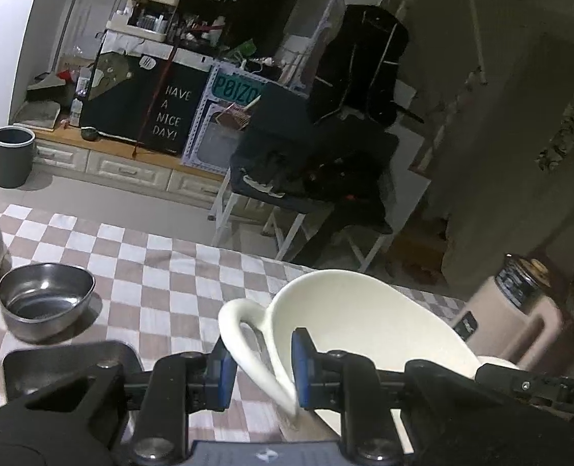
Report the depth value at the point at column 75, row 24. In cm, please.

roughly 170.8 cm

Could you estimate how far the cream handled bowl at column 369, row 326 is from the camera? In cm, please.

roughly 22.0 cm

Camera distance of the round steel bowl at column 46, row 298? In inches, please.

roughly 14.0 in

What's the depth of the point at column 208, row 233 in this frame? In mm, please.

roughly 1970 mm

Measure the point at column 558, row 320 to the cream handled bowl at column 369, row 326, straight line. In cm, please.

roughly 48.3 cm

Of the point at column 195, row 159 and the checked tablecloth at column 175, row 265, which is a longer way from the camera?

the point at column 195, row 159

